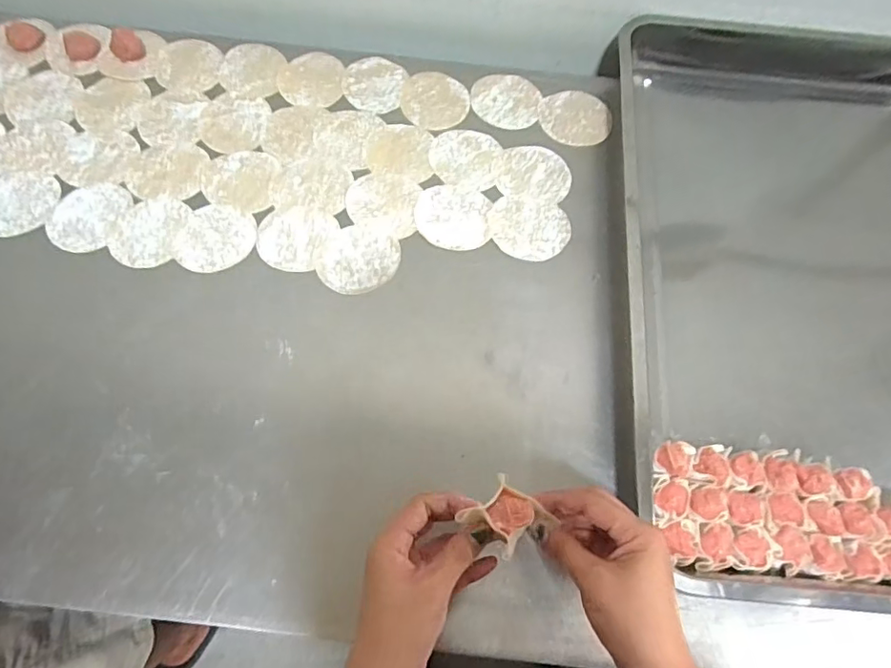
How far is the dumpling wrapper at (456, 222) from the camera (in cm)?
56.2
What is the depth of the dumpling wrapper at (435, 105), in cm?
62.2
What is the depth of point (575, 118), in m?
0.608
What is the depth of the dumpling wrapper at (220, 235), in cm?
54.5
